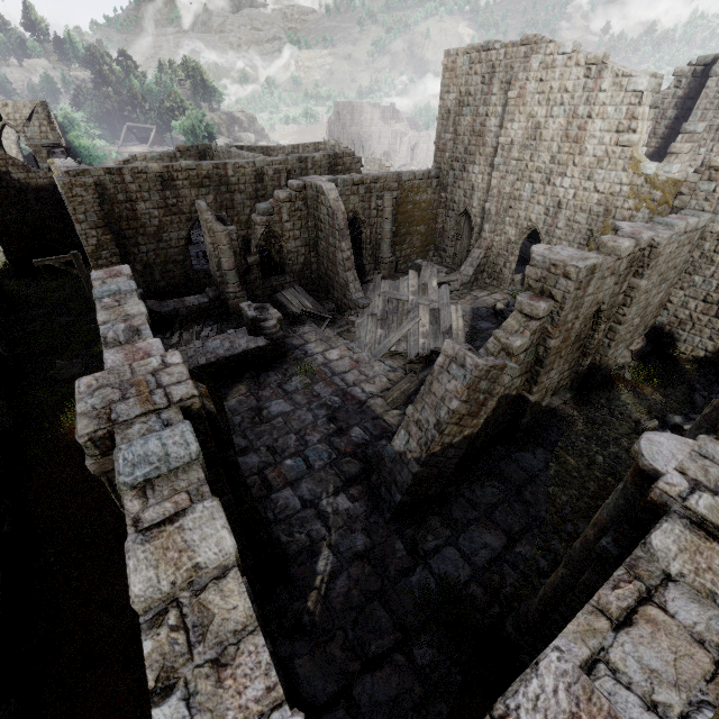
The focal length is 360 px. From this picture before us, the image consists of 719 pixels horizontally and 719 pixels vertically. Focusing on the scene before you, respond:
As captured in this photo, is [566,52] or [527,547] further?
[566,52]

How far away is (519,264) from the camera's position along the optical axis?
2625 cm

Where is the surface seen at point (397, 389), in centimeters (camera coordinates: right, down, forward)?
(141, 112, 1348)

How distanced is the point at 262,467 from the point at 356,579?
14.2ft

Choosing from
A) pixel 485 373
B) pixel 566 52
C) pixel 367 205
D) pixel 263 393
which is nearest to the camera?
pixel 485 373

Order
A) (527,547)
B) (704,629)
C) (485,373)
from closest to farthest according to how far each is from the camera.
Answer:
(704,629)
(485,373)
(527,547)

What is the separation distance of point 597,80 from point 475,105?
651 centimetres

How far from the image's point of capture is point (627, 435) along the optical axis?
12227 mm

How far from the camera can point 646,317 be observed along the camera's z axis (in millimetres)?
14898

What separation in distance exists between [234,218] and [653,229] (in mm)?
19722

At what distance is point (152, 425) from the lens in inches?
163

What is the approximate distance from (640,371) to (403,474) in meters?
12.5

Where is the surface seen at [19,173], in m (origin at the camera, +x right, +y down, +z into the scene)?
(-23.28, -12.74, 24.62)

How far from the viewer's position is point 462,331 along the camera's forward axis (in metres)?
15.8

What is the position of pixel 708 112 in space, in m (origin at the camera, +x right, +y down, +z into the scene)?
(18.04, -12.75, 18.59)

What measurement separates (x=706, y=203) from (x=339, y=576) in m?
18.2

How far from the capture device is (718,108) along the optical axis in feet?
61.9

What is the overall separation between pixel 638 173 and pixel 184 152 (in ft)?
91.4

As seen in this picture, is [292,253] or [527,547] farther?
[292,253]

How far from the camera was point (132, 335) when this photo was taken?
5.78 m

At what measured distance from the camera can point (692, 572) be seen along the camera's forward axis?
2.85 metres

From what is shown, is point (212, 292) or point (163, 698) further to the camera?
point (212, 292)

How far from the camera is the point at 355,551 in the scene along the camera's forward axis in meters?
8.92
